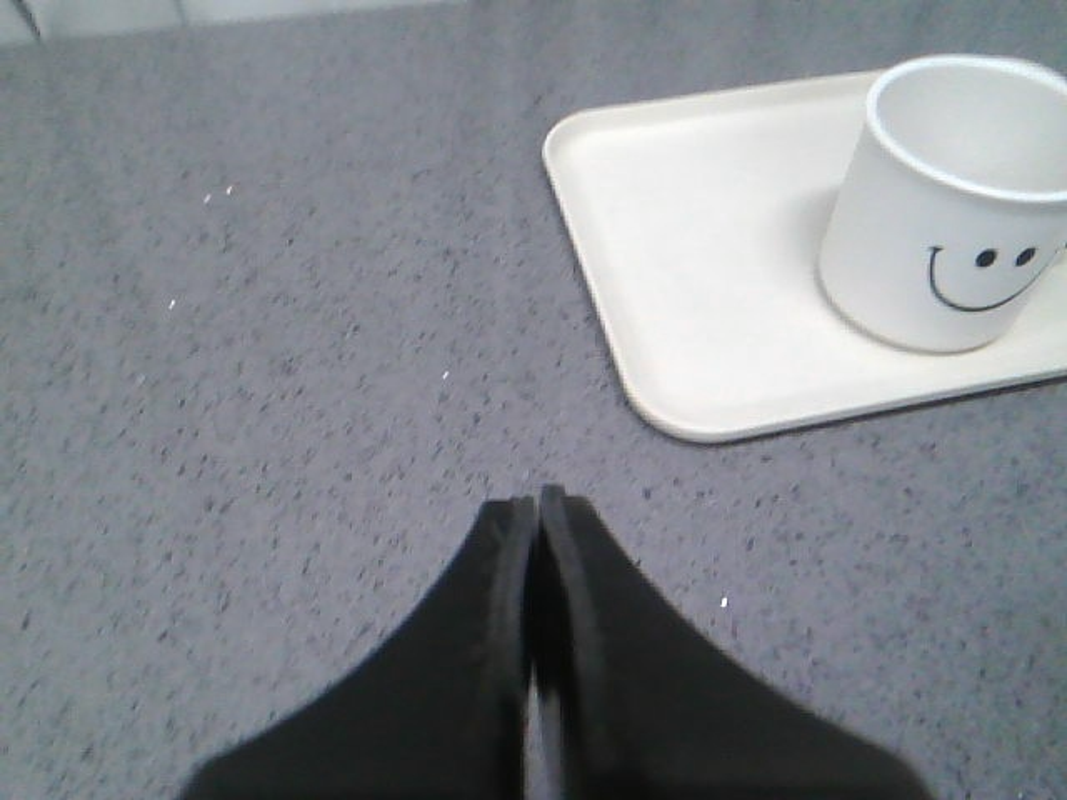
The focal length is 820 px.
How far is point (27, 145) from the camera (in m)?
0.455
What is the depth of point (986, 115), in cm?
34.6
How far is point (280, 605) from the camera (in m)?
0.283
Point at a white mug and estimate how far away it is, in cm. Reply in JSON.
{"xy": [946, 232], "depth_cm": 30.5}
